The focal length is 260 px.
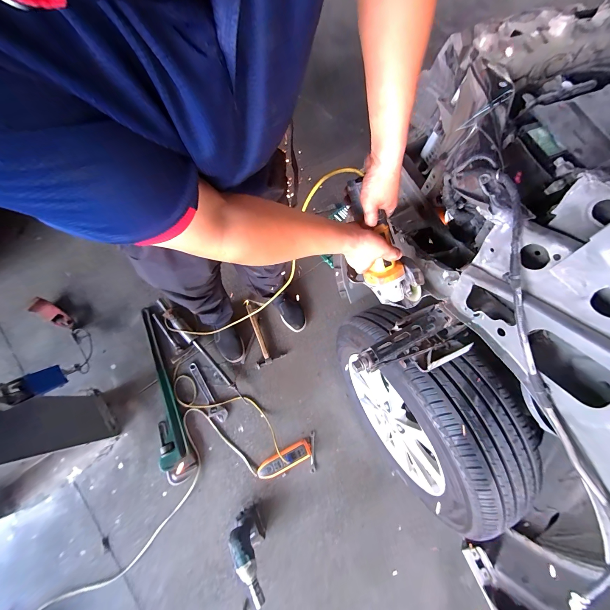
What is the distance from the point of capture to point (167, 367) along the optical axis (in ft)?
3.819

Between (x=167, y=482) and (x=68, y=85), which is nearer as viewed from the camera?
(x=68, y=85)

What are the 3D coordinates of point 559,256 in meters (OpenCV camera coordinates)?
(0.351, -0.068, 0.358)

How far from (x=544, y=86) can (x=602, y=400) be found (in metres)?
0.734

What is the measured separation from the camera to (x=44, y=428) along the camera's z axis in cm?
80.5

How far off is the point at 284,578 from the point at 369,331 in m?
1.042

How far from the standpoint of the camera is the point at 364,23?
32.2 cm

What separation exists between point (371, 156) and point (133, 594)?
62.63 inches

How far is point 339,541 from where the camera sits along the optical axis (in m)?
1.008

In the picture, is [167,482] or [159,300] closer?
[167,482]

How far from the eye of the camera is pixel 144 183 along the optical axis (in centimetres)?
19.0

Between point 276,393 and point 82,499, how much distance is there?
0.827 meters

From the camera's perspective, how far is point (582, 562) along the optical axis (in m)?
0.609

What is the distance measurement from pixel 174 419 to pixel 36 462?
0.518m

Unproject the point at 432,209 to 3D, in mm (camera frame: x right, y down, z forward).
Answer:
(404, -302, 819)

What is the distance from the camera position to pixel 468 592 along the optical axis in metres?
0.987

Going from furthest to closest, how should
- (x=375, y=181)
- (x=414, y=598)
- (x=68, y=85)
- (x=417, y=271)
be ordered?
(x=414, y=598)
(x=417, y=271)
(x=375, y=181)
(x=68, y=85)

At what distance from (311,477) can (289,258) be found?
1.059 metres

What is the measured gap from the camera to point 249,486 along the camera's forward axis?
3.503 ft

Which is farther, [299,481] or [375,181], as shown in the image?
[299,481]

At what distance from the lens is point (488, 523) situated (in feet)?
1.934

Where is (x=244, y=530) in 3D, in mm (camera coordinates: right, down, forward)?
(-206, 768, 885)

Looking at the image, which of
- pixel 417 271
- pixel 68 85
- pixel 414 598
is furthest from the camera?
pixel 414 598
